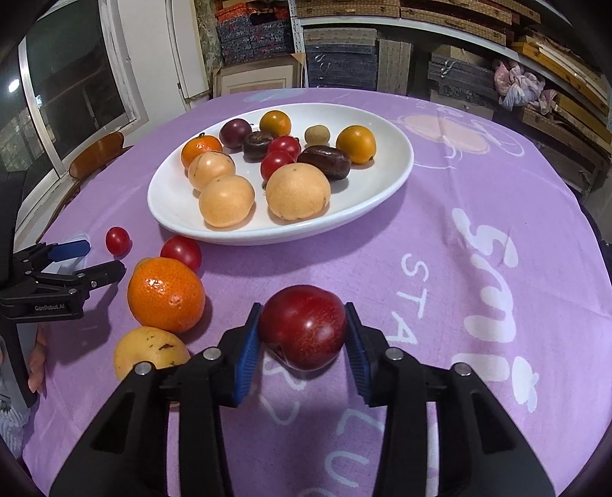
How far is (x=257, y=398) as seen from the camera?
104 millimetres

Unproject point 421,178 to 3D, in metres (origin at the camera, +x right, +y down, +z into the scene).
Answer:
(0.120, -0.074, 0.208)

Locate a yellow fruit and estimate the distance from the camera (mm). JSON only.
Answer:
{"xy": [151, 352], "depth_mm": 84}

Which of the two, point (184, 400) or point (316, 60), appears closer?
point (184, 400)

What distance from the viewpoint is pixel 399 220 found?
0.17 meters

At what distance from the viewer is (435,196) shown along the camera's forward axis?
7.45 inches

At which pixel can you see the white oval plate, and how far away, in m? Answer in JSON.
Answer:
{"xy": [394, 180], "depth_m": 0.150}

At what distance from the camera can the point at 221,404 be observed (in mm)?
65

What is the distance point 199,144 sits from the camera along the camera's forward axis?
210 mm

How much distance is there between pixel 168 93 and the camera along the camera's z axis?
1.02 metres

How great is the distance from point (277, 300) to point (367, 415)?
0.244ft

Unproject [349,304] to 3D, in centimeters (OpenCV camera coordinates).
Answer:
(2.4, 2.7, 11.5)

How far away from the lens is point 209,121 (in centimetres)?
41.9

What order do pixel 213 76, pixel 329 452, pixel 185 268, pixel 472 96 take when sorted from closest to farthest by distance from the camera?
1. pixel 329 452
2. pixel 185 268
3. pixel 472 96
4. pixel 213 76

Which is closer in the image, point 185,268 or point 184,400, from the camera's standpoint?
point 184,400

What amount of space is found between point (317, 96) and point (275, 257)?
456 mm

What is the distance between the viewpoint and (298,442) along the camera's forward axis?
0.286 ft

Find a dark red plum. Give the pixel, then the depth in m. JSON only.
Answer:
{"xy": [302, 325], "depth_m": 0.092}

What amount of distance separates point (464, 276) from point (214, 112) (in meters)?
0.59

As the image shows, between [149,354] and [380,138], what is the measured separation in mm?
265
